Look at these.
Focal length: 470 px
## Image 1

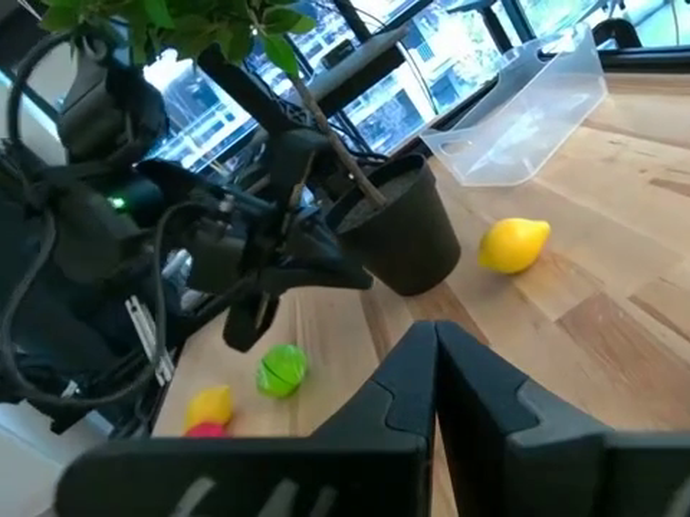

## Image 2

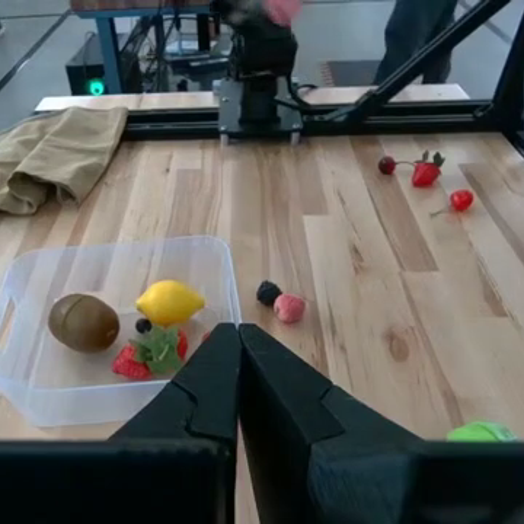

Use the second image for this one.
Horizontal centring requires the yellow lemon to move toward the right.
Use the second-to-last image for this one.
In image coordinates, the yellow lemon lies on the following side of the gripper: right.
